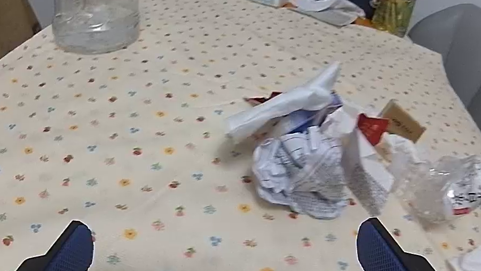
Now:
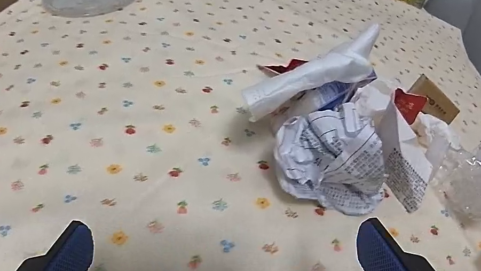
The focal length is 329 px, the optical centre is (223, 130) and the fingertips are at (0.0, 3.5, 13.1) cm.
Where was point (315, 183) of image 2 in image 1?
[288, 192]
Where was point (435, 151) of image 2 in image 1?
[397, 164]
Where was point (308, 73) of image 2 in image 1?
[277, 104]
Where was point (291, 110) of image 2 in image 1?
[268, 134]
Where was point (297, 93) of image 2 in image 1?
[269, 120]
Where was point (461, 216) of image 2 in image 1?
[424, 221]
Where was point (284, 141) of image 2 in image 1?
[260, 158]
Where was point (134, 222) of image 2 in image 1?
[141, 221]
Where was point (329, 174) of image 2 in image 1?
[297, 183]
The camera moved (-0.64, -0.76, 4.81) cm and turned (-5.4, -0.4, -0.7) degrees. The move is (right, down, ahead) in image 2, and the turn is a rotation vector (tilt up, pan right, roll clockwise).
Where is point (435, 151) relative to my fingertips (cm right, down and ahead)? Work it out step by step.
Match in image 1: (397, 164)
Lens distortion: too large to triangulate
Depth by eye ≈ 20.6 cm
Right of the camera ≈ 15.7 cm
Down from the camera ≈ 1.5 cm
Offset = (right, down, depth) − fingertips = (15.7, 1.5, 20.6) − (0.0, 3.5, 13.1) = (15.7, -2.0, 7.5) cm
Between the fingers? no
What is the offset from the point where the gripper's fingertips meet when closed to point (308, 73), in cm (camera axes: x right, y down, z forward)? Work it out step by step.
Match in image 1: (277, 104)
Lens distortion: too large to triangulate
Depth by eye ≈ 16.5 cm
Right of the camera ≈ 4.4 cm
Down from the camera ≈ -3.0 cm
Offset = (right, down, depth) − fingertips = (4.4, -3.0, 16.5) − (0.0, 3.5, 13.1) = (4.4, -6.5, 3.4) cm
Between the fingers? no
